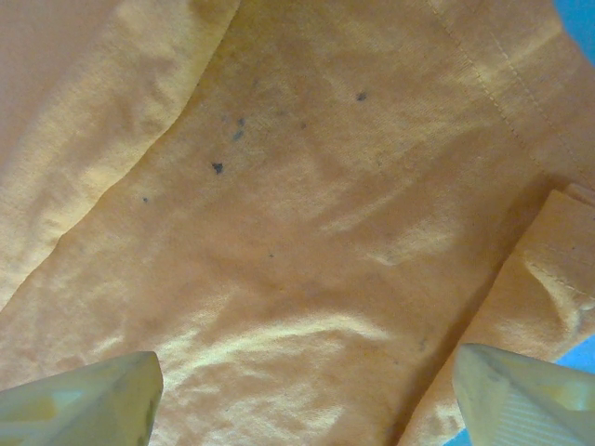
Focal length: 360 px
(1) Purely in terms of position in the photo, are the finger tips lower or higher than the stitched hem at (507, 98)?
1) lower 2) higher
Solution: 1)
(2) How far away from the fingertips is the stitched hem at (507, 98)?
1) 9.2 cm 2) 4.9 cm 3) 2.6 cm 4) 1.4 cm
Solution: 1)
